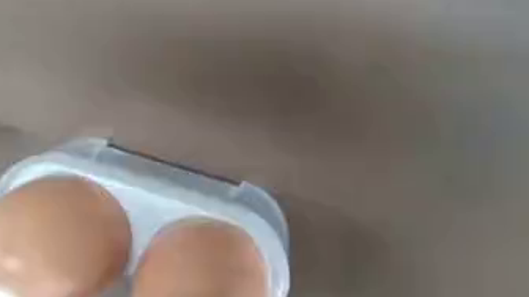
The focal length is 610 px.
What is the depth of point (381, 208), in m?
0.217
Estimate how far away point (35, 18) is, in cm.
22.0
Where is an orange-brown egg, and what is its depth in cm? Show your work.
Pixel: (202, 289)
Opposite edges: (133, 295), (268, 295)
Span in the image = 268 - 133 = 135 px
Actual span ≈ 4.2 cm
Depth = focal length × actual span / span in the image = 610 × 4.2 / 135 = 19.0 cm
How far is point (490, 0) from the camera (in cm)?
19.5
